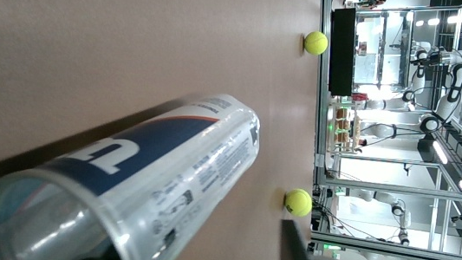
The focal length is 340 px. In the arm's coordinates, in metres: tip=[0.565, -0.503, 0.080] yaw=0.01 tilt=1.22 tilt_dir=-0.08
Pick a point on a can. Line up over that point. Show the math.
Can: pixel (138, 191)
Going straight down, the gripper lands at: (186, 241)
Gap right in the picture ≈ -0.026 m
Gap up in the picture ≈ 0.035 m
Picture right, in the arm's axes = (cos(yaw), sin(yaw)) = (cos(0.01), sin(0.01)) = (1.000, 0.010)
Picture up, in the arm's axes = (-sin(yaw), cos(yaw)) = (-0.010, 1.000)
Move = gap right × picture right + gap up × picture up = -0.026 × (1.000, 0.010) + 0.035 × (-0.010, 1.000) = (-0.026, 0.035) m
Target = tip + move = (0.565, -0.503) + (-0.026, 0.035) = (0.539, -0.468) m
Distance to move = √((-0.026)² + 0.035²) = 0.044 m
Lined up already (within 0.02 m)? 0.044 ≥ 0.02, so no
